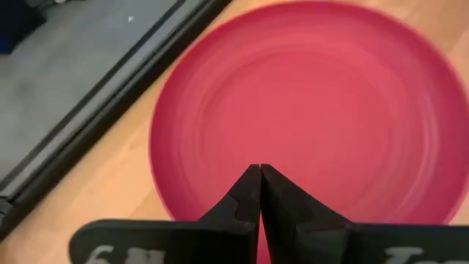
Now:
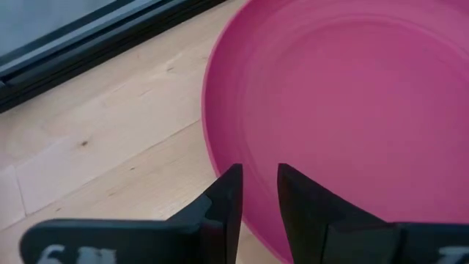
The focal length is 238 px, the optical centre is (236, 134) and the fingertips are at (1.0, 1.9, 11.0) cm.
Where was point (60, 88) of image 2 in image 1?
[54, 192]
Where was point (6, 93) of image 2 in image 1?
[14, 213]
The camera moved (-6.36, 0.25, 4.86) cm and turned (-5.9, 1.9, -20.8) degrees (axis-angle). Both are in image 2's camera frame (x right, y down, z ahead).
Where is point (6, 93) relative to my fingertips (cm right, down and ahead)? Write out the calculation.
Same point in image 1: (14, 213)
Lens distortion: small, but the parallax is too slight for a reliable depth
Depth ≈ 20.5 cm
Right of the camera ≈ -20.0 cm
Down from the camera ≈ -3.5 cm
Offset = (right, down, depth) - fingertips = (-20.0, -3.5, 20.5) - (1.0, 1.9, 11.0) = (-21.0, -5.4, 9.5) cm
Would closing now pinch that exact spot? no
